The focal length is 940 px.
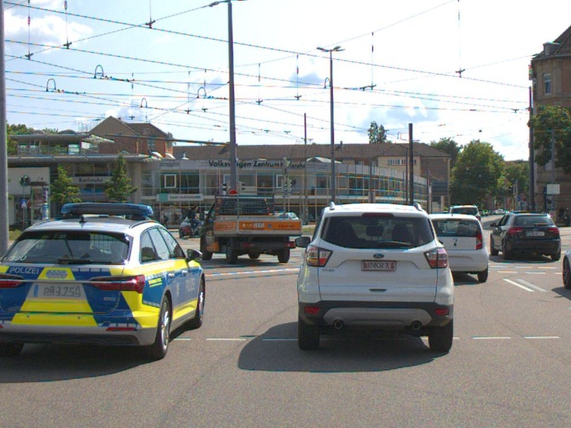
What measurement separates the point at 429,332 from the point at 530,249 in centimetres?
1836

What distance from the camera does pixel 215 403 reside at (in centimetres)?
780

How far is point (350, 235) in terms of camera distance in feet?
33.5

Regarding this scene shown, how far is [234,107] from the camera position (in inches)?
2226

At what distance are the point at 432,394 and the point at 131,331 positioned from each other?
2.97 m

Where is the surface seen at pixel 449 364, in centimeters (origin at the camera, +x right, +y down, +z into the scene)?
(173, 151, 988)

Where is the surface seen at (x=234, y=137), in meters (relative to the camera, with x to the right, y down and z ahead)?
(-3.05, -4.37, 56.60)

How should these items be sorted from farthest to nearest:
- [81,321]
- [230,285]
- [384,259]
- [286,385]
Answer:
[230,285] > [384,259] > [81,321] > [286,385]

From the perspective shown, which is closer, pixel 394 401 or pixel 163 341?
pixel 394 401

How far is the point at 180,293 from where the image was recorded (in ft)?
36.5

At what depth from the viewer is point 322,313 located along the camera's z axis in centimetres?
1009

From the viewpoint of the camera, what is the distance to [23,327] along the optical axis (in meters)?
9.08

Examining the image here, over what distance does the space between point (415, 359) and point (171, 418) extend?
12.6 feet

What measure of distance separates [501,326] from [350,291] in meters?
4.18

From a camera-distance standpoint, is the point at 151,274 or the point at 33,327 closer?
the point at 33,327

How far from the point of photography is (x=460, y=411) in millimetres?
7478

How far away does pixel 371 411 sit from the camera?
747 cm

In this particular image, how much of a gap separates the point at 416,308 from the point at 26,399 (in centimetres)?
408

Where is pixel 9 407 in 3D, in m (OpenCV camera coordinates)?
(-2.26, 1.51, 7.84)

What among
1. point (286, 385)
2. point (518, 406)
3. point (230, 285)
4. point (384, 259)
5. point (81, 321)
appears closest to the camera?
point (518, 406)

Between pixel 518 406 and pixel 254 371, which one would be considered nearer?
pixel 518 406

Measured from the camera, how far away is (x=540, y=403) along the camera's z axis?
7.83 m

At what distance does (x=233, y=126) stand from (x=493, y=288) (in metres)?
38.3
